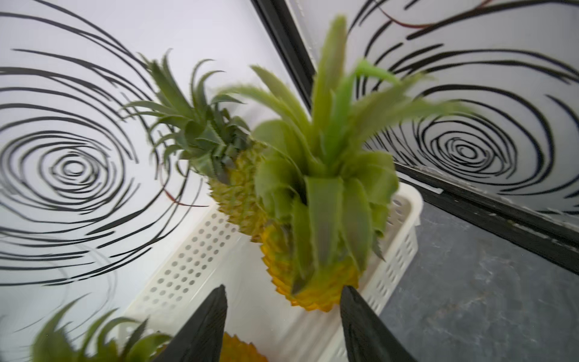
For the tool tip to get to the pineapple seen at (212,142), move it 69 millimeters left, 32 millimeters up and 123 millimeters forward.
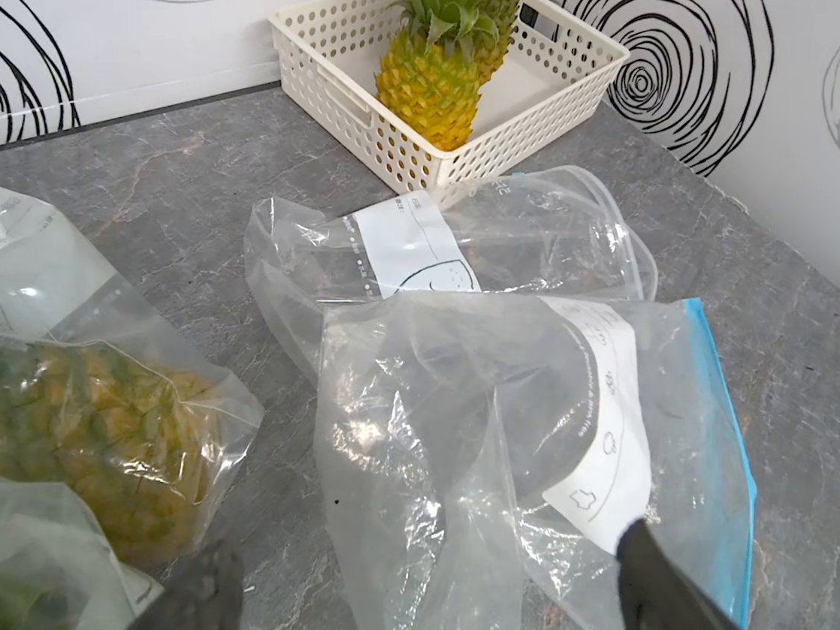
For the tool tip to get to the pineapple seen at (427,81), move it 2 millimeters right, 33 millimeters up and 392 millimeters forward.
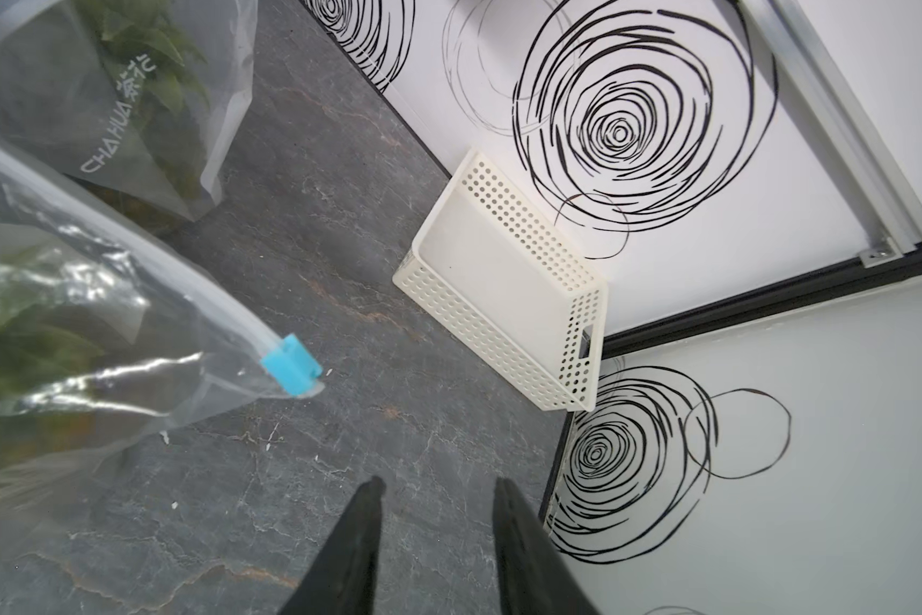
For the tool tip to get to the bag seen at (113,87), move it 177 millimeters left, 93 millimeters up and 155 millimeters forward.
